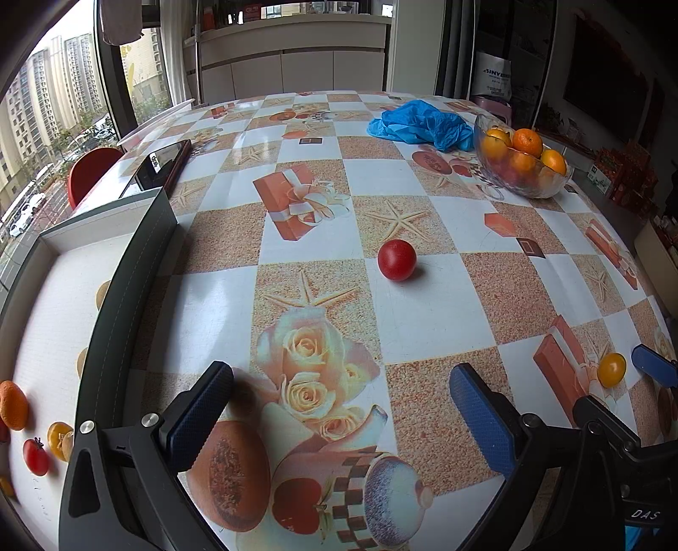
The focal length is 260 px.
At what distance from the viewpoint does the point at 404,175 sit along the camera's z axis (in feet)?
0.713

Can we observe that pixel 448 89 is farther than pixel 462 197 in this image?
Yes

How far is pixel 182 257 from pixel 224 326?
70 millimetres

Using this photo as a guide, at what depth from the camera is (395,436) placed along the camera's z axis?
0.098 metres

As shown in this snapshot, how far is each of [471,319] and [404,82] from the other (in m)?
1.505

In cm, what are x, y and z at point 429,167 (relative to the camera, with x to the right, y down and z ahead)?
(8.7, -12.3, 23.1)

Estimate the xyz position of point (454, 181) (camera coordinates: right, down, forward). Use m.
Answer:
(0.107, -0.103, 0.218)

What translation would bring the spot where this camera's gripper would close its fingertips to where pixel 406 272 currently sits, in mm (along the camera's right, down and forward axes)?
(34, -44, 6)

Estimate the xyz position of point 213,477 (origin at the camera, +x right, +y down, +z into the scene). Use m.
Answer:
(-0.056, 0.082, 0.082)

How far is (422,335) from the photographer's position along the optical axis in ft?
0.415

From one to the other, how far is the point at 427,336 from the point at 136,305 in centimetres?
16.7

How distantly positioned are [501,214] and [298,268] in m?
0.179

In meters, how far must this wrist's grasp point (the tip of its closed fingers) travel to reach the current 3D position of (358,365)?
0.015

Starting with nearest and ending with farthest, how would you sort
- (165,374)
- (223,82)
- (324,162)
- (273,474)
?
(273,474) < (165,374) < (324,162) < (223,82)

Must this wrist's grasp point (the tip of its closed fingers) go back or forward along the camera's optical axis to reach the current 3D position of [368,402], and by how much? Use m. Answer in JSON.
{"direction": "back", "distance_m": 0.023}

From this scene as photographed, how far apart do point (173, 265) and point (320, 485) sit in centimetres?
15.8

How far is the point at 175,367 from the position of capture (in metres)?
0.112

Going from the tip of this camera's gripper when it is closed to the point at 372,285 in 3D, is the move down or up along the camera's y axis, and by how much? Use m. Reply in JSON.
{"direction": "up", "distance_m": 0.037}

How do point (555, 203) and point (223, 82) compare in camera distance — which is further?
point (223, 82)

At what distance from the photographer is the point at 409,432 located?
0.098 meters

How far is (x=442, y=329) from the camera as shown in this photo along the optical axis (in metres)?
0.128

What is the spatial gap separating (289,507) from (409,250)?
5.38 inches

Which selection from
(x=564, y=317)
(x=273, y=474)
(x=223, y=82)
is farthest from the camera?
(x=223, y=82)

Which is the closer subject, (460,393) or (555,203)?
(460,393)

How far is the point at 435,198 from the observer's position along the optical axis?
0.197 m

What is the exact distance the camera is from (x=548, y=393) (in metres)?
0.103

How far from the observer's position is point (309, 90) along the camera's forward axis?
117.2cm
